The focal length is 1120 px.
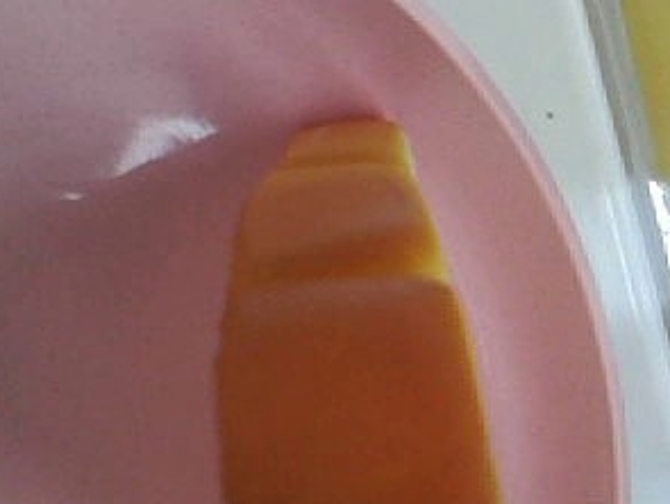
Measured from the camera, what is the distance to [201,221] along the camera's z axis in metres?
0.183

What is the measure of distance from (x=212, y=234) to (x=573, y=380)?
71 millimetres

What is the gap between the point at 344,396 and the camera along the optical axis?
0.076 m

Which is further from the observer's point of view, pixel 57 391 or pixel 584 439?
pixel 584 439

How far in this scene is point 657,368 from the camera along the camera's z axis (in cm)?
25.7

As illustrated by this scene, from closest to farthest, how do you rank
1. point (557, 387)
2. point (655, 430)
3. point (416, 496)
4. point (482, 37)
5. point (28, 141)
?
point (416, 496) → point (28, 141) → point (557, 387) → point (482, 37) → point (655, 430)

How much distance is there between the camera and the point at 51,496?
17.1 centimetres

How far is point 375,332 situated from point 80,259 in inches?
4.07

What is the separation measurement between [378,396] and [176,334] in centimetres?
11.0

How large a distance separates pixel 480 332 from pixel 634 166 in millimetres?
68

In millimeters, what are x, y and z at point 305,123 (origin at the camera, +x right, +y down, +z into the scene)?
(-5, -21, 186)

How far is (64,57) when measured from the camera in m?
0.168

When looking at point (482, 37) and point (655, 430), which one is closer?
point (482, 37)

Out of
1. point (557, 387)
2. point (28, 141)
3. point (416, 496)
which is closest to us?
point (416, 496)

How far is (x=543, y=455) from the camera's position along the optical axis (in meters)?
0.207

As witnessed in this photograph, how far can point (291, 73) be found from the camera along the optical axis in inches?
7.14

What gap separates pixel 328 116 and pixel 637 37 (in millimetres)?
83

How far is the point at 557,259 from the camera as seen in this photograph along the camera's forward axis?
0.194 meters

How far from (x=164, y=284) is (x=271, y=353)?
106 millimetres

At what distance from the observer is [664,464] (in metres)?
0.260

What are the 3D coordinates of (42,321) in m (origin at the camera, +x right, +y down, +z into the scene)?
(-0.044, 0.010, 0.170)

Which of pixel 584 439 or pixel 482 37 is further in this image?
pixel 482 37

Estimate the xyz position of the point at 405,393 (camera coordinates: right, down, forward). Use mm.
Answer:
(5, 10, 76)
